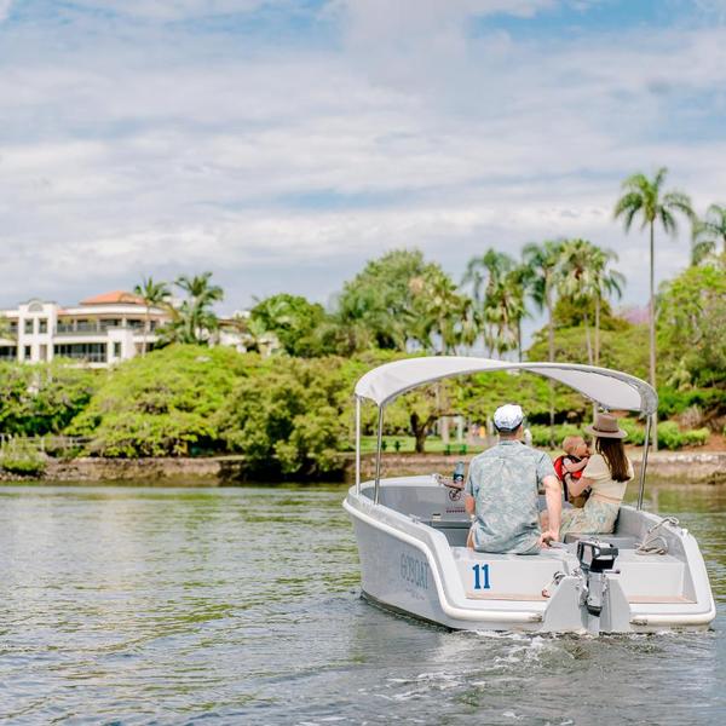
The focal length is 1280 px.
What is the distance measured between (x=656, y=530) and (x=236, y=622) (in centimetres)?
436

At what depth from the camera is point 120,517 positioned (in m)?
31.9

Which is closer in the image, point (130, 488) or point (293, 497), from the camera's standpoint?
point (293, 497)

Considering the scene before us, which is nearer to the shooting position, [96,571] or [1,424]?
[96,571]

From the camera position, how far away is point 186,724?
8469mm

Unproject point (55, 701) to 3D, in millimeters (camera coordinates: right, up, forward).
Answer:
(-2236, -2455, 9305)

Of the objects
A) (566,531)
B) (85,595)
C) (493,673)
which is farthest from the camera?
(85,595)

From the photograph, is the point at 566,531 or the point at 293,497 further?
the point at 293,497

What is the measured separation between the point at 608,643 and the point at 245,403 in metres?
52.2

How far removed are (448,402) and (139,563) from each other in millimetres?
46045

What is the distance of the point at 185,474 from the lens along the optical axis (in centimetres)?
6316

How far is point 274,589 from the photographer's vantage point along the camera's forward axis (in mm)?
16094

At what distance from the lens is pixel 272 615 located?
44.7ft

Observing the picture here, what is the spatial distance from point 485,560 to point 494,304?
65.7 m

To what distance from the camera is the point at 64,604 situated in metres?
15.0

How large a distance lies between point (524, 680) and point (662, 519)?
3.21 metres

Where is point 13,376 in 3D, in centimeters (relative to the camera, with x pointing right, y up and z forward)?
(-2014, -80, 7394)

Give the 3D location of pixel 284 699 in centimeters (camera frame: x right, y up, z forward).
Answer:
(-55, -237, 903)

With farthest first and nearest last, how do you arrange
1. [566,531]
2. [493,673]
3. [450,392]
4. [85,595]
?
[450,392] > [85,595] > [566,531] > [493,673]

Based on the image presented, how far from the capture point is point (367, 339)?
76.0 m

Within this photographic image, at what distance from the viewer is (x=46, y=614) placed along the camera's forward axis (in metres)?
14.2

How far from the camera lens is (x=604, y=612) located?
10.4m

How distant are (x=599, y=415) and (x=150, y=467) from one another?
54.0m
